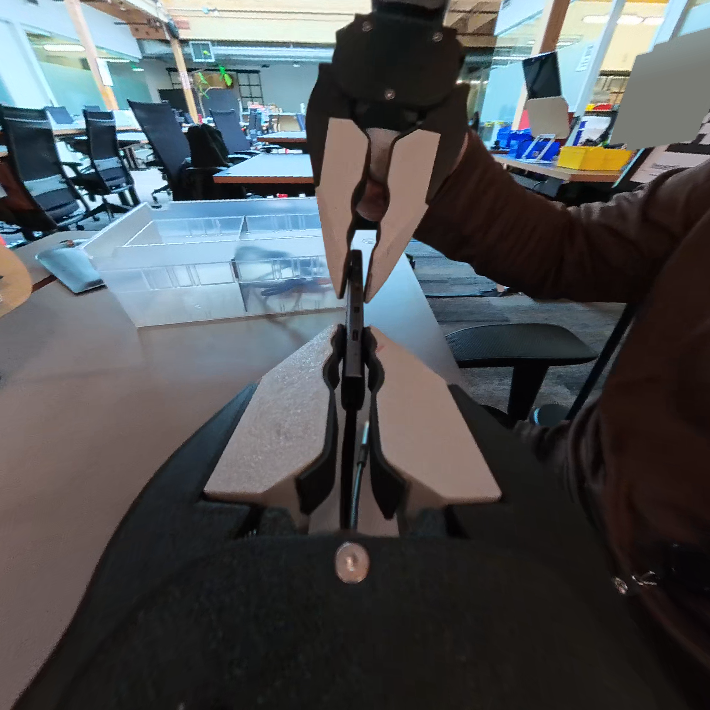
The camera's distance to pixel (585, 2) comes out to 378.8 centimetres.
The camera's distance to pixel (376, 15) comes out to 16.7 centimetres.
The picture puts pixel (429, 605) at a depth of 4.5 centimetres.
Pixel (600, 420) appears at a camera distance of 30.8 centimetres.
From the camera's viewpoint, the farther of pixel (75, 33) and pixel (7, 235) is pixel (75, 33).
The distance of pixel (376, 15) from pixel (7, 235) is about 376.1 centimetres.
